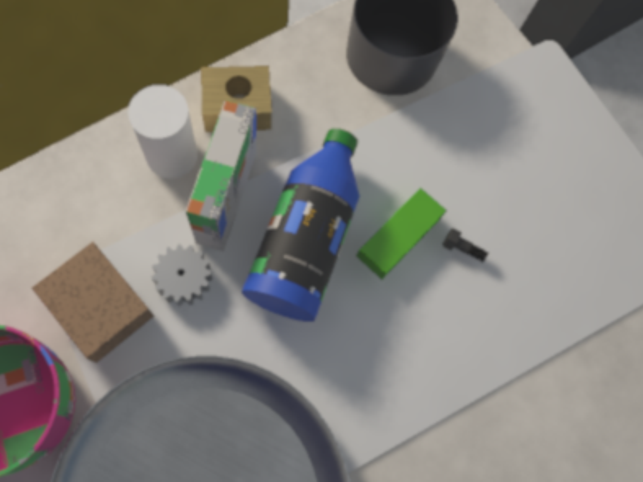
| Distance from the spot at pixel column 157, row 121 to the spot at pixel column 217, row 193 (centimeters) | 8.3 |
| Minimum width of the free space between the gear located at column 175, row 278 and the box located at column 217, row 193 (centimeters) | 0.8 |
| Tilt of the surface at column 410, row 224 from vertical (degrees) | 90 |
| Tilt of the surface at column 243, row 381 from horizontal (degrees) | 26 |
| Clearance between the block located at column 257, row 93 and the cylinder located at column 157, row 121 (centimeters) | 1.4 |
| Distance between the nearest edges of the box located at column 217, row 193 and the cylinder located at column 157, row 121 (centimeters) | 2.6 |
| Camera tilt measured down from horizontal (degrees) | 71 |
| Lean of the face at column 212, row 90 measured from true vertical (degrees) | 90 |
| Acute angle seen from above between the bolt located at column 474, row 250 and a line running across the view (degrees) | 29 |
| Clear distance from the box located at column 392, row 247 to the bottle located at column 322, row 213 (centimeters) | 1.6 |
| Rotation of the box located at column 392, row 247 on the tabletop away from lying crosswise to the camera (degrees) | 47 |
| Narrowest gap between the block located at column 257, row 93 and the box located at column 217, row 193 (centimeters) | 1.5 |
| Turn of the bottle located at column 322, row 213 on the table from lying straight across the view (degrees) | 71 |
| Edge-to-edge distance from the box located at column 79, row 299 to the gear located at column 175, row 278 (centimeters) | 1.5 |
